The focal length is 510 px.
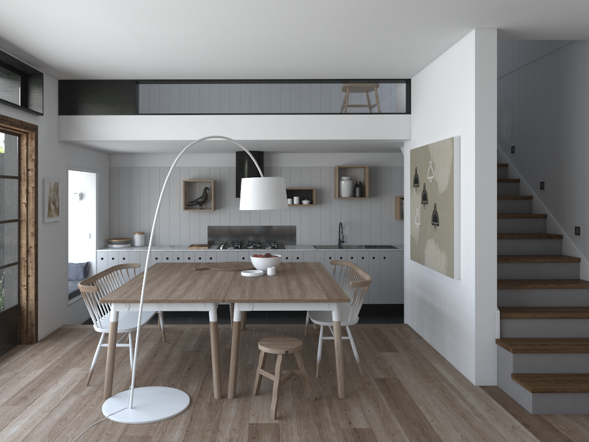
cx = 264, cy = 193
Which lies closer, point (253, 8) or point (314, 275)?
point (253, 8)

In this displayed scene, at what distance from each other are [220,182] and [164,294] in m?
3.87

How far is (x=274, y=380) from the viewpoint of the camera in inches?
139

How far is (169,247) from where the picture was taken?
750 centimetres

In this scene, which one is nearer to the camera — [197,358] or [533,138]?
[197,358]

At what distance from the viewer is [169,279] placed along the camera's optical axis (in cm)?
467

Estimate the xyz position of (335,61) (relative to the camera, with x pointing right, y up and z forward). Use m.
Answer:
(0.69, 1.31, 5.04)

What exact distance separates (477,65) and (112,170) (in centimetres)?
548

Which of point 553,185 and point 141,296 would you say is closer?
point 141,296

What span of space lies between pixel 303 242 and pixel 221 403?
13.7 ft

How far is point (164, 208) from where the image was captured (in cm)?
772

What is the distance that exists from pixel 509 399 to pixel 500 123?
3574 mm

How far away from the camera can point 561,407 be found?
3.52m

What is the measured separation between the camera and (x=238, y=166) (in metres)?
7.37

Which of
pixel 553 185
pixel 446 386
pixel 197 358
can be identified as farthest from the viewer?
pixel 553 185

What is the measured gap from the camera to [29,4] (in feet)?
11.5

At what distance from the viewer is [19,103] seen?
16.9 feet

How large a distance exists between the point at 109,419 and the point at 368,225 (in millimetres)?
5115

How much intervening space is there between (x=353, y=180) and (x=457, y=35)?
3.67m

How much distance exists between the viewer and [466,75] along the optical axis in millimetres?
4217

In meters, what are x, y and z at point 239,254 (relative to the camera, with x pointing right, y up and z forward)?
(-0.36, -0.85, 7.15)

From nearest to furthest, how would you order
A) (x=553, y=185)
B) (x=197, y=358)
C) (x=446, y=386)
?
1. (x=446, y=386)
2. (x=197, y=358)
3. (x=553, y=185)

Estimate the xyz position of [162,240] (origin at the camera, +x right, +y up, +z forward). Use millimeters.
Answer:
(-1557, -706, 7719)
